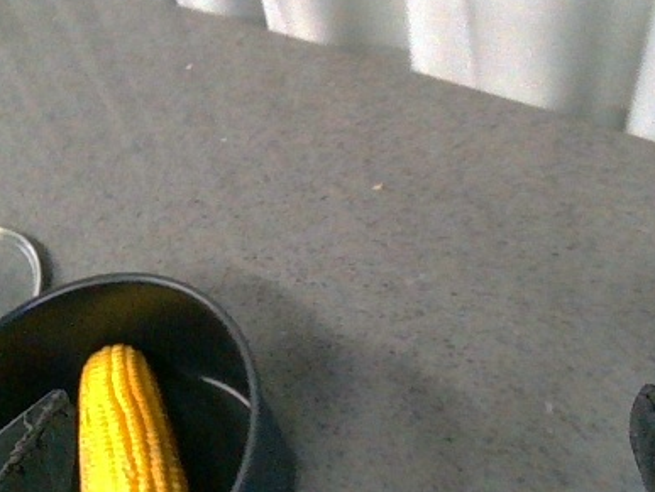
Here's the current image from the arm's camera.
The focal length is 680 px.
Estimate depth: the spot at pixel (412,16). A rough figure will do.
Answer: Approx. 52 centimeters
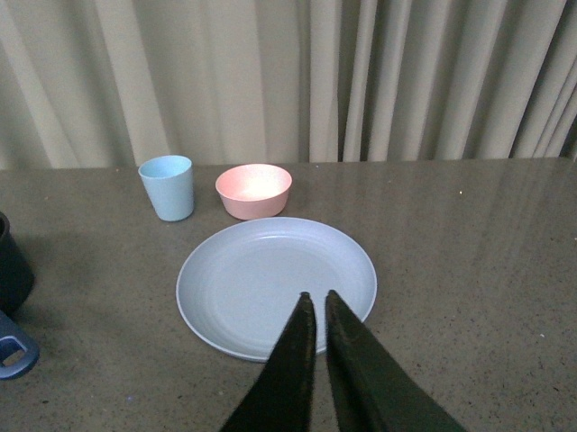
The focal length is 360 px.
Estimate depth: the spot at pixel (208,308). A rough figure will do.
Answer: Approx. 40 centimeters
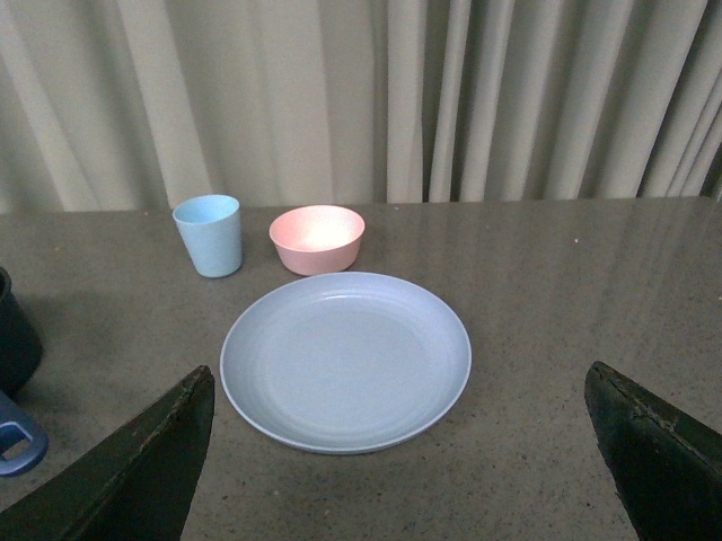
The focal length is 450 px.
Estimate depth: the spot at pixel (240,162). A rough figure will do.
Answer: Approx. 71 centimeters
